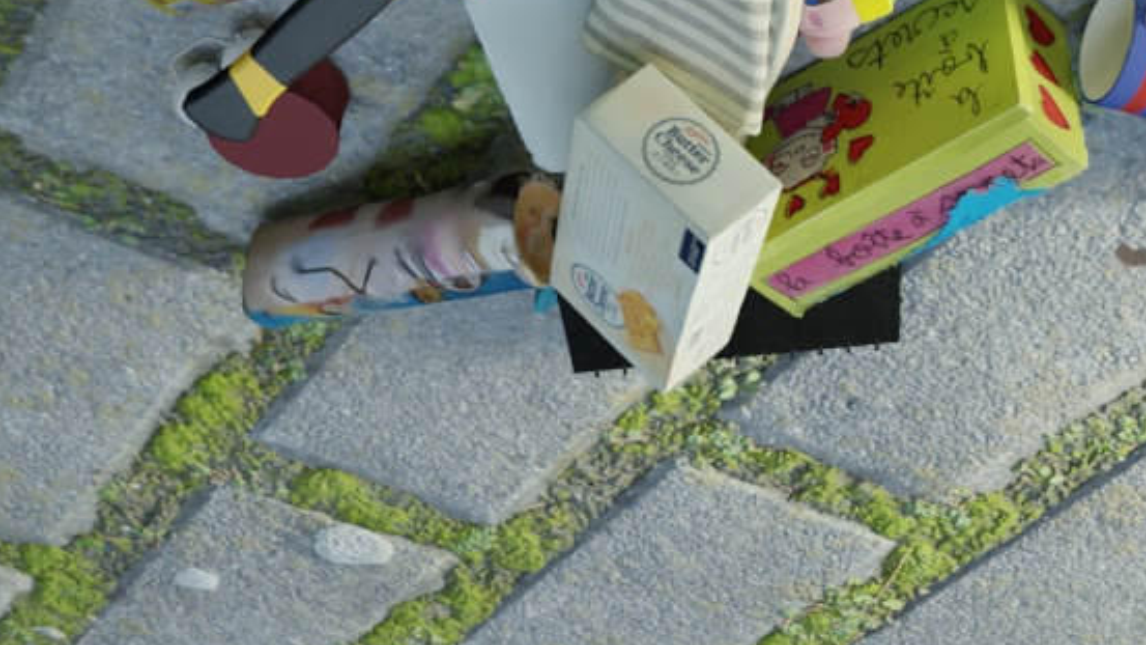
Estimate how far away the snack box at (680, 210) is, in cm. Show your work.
Endpoints: (571, 138), (745, 297)
True span: about 13.4 cm
Span in pixels = sqrt((745 - 571)^2 + (297 - 138)^2) = 236 px
Focal length: about 1900 px
Distance from the camera = focal length * true span / span in pixels = 1900 * 13.4 / 236 = 107.9 cm
